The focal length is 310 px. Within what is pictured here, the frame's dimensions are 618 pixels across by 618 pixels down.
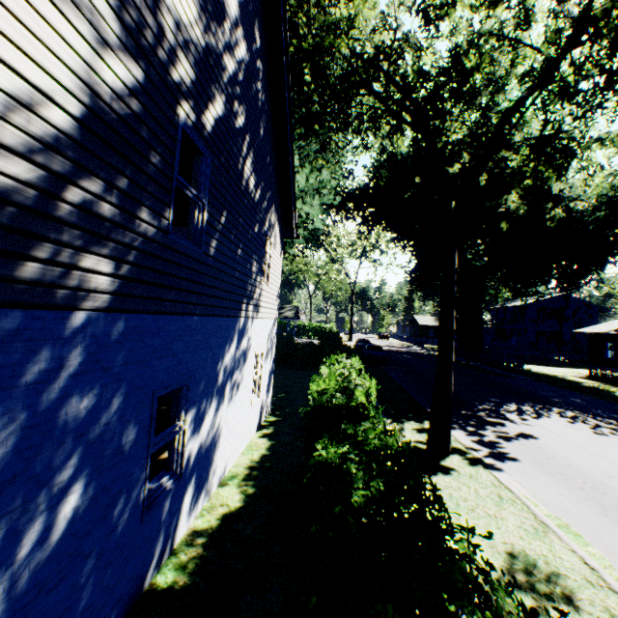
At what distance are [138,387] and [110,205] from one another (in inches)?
77.4

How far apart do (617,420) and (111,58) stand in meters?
20.9

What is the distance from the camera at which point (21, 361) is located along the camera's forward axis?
85.0 inches

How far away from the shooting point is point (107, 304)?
2939 mm

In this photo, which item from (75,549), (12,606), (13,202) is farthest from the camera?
(75,549)

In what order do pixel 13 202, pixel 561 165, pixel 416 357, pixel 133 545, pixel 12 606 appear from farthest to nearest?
pixel 416 357 → pixel 561 165 → pixel 133 545 → pixel 12 606 → pixel 13 202

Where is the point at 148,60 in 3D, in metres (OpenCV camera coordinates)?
(-1.70, -2.63, 3.27)

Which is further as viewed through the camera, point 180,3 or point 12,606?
point 180,3

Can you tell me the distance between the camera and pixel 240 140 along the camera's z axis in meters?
6.33

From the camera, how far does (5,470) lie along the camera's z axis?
2.10 m

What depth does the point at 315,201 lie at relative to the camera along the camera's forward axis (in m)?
14.1

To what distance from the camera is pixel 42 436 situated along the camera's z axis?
236cm

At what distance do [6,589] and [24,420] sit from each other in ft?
3.84

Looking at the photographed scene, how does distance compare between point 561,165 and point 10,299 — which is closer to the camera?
point 10,299

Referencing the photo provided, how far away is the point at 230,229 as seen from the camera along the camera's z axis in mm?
6078

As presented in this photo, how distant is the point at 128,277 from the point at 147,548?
3.45 meters

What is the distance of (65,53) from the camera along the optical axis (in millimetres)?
2320

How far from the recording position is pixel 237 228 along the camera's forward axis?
21.2 feet

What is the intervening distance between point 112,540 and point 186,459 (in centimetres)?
163

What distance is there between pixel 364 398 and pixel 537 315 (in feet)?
168

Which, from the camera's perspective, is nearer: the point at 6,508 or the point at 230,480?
the point at 6,508

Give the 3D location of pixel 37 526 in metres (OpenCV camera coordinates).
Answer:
(-2.08, 1.67, 2.37)

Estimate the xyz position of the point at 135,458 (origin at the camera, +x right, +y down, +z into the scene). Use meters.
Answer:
(-1.99, 1.71, 3.55)
